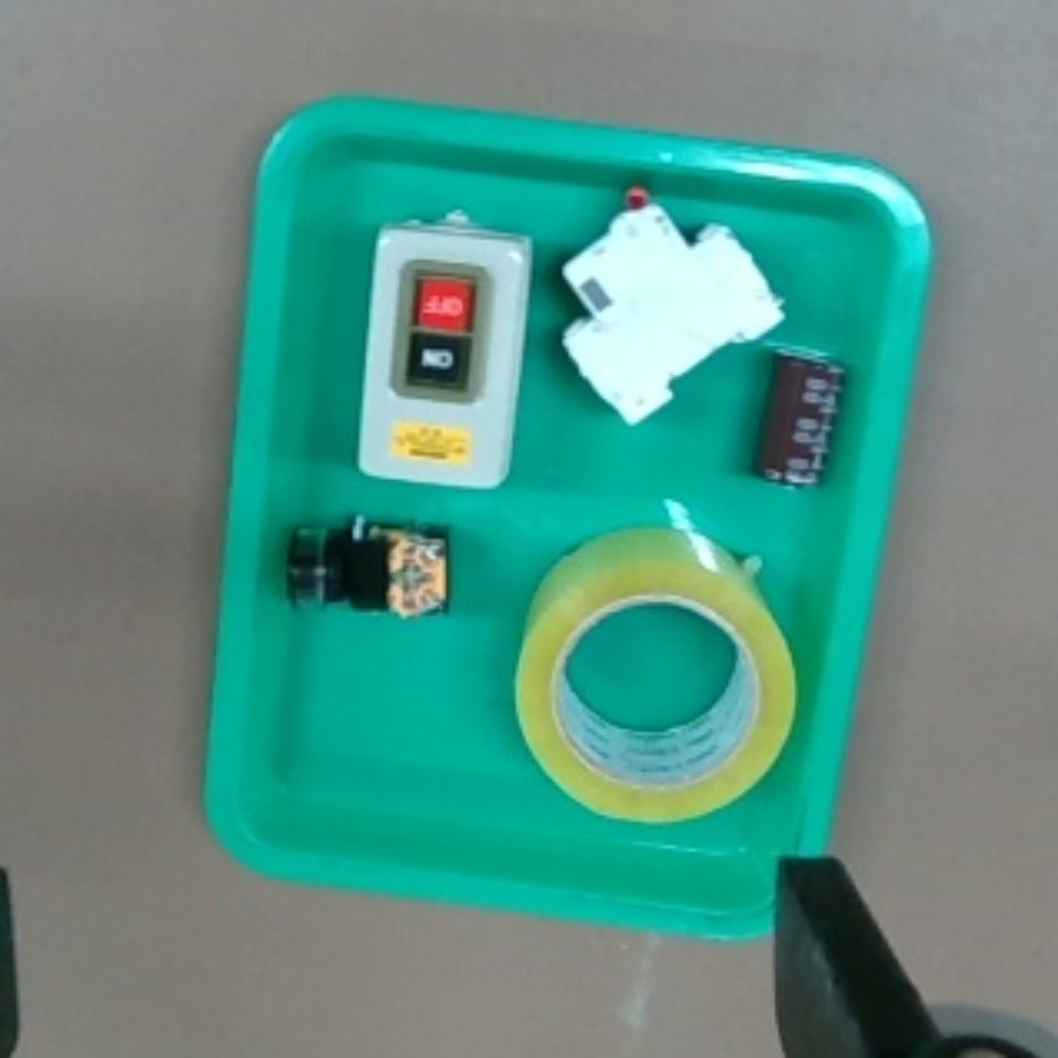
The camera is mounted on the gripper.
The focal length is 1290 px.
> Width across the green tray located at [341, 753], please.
26.8 cm
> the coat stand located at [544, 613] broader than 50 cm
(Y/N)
I can't see the coat stand here.
